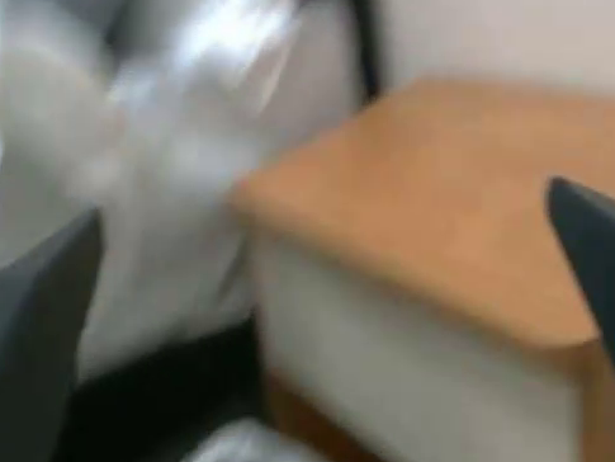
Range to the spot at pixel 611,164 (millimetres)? The camera is 525 millimetres from the spot at pixel 611,164.
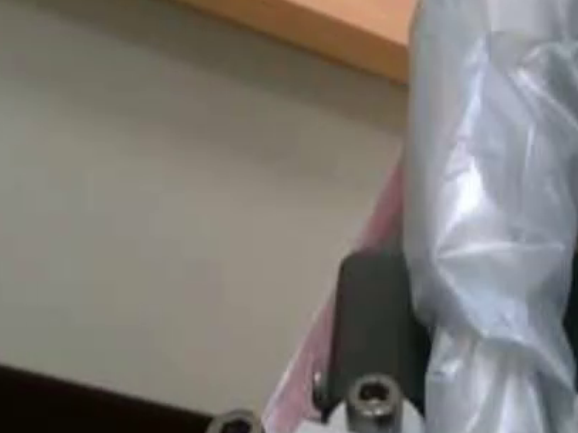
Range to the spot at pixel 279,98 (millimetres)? The camera is 290 millimetres from the spot at pixel 279,98.
